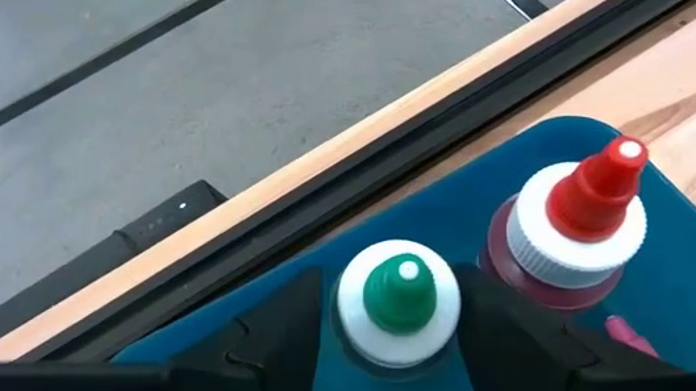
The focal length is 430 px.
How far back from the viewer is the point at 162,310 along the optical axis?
18.1 centimetres

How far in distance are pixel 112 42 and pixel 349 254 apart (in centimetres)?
180.6

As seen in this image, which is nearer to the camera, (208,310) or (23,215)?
(208,310)

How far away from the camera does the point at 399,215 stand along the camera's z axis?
0.446 ft

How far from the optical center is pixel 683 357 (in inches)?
5.33

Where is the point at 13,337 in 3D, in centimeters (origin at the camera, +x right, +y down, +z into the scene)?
(-15.3, 6.5, 19.1)

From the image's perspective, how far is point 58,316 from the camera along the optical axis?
0.191 m

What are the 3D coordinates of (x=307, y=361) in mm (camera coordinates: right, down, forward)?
(-8, 34, 86)

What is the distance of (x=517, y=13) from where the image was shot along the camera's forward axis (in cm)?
132.8

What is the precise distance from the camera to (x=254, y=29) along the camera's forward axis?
4.896ft

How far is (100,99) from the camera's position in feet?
4.883

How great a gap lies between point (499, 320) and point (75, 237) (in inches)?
57.09

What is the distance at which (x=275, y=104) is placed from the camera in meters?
1.334

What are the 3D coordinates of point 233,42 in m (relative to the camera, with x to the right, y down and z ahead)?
(-0.392, -0.522, 1.482)

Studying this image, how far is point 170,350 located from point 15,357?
0.360ft

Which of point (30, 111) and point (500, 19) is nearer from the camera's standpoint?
point (500, 19)

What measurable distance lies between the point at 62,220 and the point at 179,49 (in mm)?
689

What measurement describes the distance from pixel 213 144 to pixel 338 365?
1.232m

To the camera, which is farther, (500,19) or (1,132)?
(1,132)

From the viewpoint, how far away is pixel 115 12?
1.676 m

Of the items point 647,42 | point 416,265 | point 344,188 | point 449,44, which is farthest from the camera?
point 449,44

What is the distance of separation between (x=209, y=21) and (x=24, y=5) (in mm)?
909

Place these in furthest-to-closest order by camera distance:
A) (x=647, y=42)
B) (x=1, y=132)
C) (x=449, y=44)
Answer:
(x=1, y=132) > (x=449, y=44) > (x=647, y=42)
